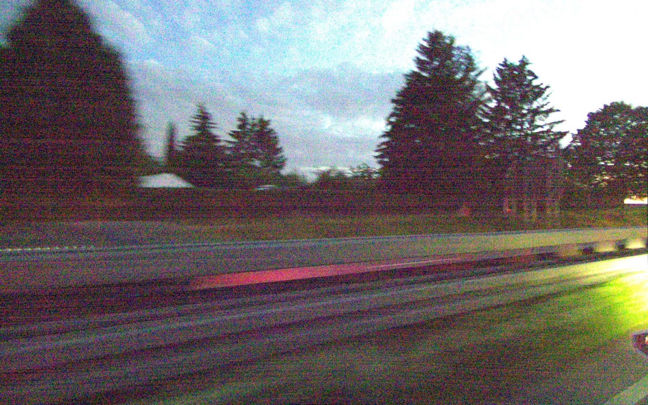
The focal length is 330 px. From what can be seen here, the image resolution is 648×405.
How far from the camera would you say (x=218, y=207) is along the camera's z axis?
20.9 metres

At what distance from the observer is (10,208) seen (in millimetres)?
15714

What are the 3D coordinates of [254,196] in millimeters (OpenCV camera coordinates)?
(-4770, -508, 22182)

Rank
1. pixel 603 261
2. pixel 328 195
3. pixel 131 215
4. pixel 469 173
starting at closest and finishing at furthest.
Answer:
pixel 603 261, pixel 131 215, pixel 328 195, pixel 469 173

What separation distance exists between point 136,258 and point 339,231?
14.2m

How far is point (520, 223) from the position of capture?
2795 cm

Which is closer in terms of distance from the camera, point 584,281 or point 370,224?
point 584,281

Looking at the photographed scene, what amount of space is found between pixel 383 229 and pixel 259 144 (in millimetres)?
37669

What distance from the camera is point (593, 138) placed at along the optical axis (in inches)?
1506

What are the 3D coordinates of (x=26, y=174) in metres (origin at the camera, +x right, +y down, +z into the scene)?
(-14.09, -1.38, 15.59)

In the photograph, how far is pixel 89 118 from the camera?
49.3ft

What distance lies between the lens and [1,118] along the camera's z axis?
13803 mm

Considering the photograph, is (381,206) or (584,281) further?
(381,206)

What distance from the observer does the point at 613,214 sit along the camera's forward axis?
1562 inches

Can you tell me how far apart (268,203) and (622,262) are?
1941 centimetres

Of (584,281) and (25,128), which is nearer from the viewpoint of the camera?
(584,281)

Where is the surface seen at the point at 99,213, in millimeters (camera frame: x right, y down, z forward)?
(-12086, 442, 17694)

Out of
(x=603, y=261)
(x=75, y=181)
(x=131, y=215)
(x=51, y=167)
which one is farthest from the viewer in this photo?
(x=131, y=215)

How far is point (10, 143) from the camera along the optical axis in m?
14.6

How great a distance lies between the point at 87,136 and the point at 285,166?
129ft

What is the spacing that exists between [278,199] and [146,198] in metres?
8.10

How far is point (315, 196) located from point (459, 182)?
16089mm

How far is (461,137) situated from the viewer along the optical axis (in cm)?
3223
